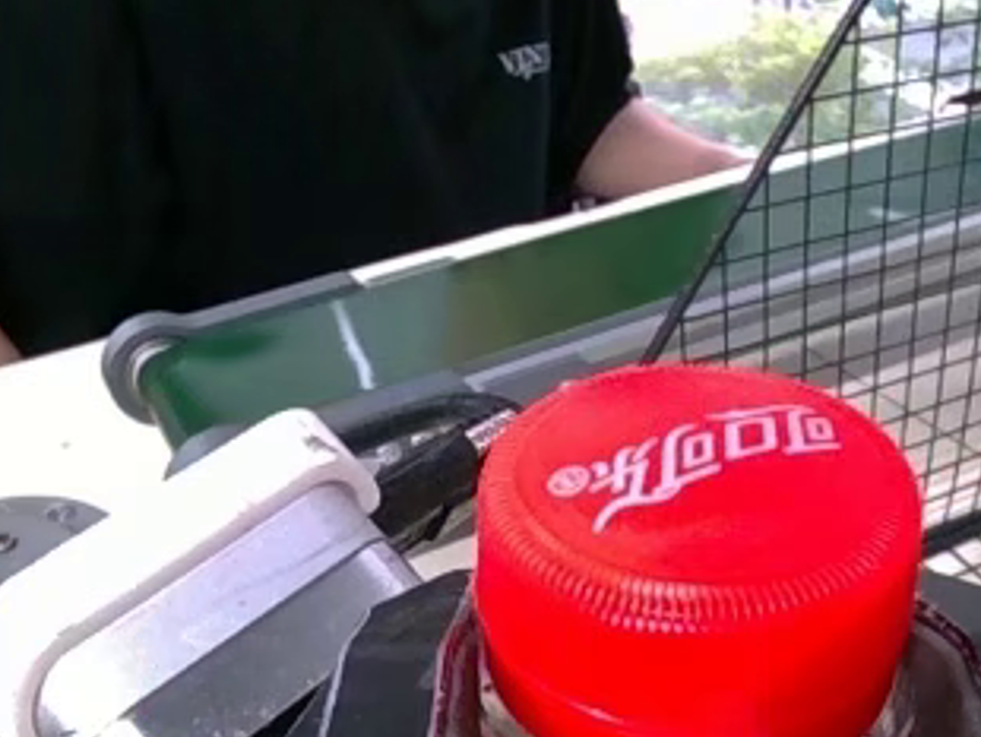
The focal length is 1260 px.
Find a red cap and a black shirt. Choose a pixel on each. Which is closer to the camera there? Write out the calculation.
Red cap: pixel (700, 536), depth ≈ 7.0 cm
Black shirt: pixel (159, 64), depth ≈ 64.7 cm
Compare the depths: 7.0 < 64.7
Closer: red cap
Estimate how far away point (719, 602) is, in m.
0.07
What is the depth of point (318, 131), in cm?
70.0
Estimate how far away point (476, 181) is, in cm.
80.3
